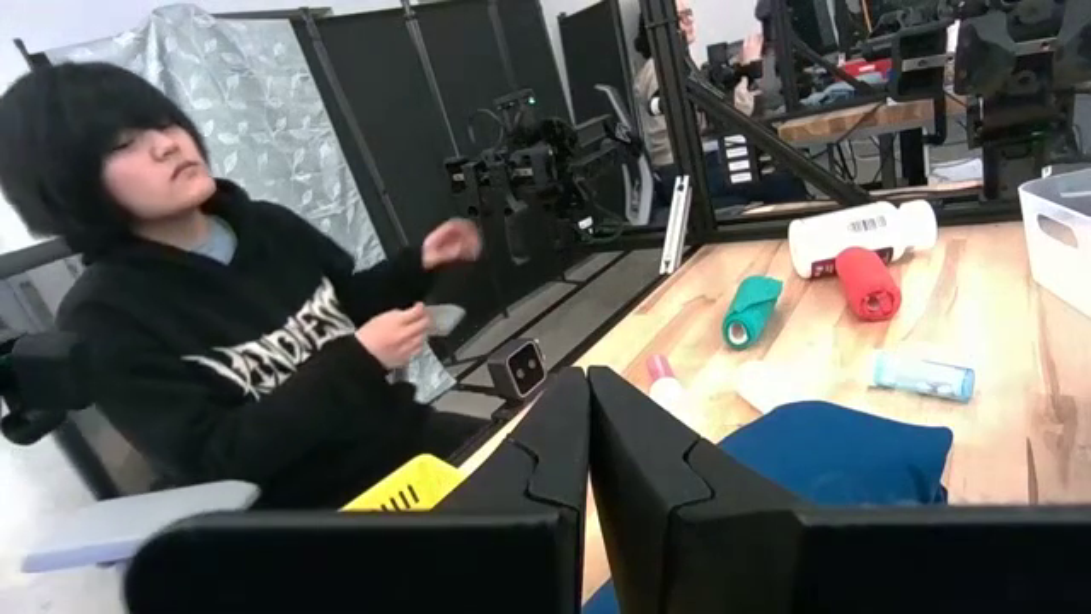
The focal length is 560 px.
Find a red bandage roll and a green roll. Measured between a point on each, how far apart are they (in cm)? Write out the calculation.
Red bandage roll: at (870, 287), depth ≈ 50.2 cm
Green roll: at (759, 289), depth ≈ 54.1 cm
Difference in the image plane ≈ 8.7 cm
Depth difference = 54.1 - 50.2 = 3.9 cm
Straight-line distance = √(difference in the image plane² + depth difference²) = √(8.7² + 3.9²) = 9.5 cm
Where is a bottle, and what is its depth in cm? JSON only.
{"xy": [888, 229], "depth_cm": 57.9}
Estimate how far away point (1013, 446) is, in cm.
32.1
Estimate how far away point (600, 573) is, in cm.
34.3
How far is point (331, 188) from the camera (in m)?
2.414
